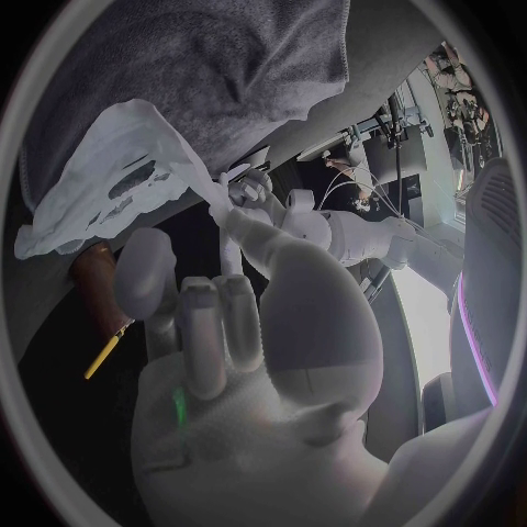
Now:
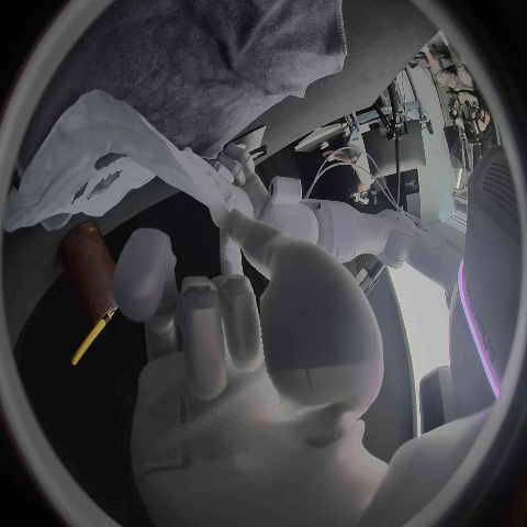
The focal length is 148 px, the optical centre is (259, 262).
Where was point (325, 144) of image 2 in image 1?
[326, 153]
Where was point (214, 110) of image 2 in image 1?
[222, 138]
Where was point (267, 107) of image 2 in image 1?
[271, 130]
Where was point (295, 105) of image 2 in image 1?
[298, 126]
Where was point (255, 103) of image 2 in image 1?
[260, 128]
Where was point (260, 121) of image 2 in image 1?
[264, 142]
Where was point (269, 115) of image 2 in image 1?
[272, 137]
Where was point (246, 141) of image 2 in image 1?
[251, 160]
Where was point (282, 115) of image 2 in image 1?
[285, 135]
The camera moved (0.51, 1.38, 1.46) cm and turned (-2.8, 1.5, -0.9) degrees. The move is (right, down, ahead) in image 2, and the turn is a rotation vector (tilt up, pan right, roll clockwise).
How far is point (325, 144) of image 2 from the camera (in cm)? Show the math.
Same point in image 1: (326, 153)
Lens distortion: too large to triangulate
Depth ≈ 144.3 cm
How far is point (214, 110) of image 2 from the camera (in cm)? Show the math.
Same point in image 1: (222, 138)
Lens distortion: too large to triangulate
Depth ≈ 14.7 cm
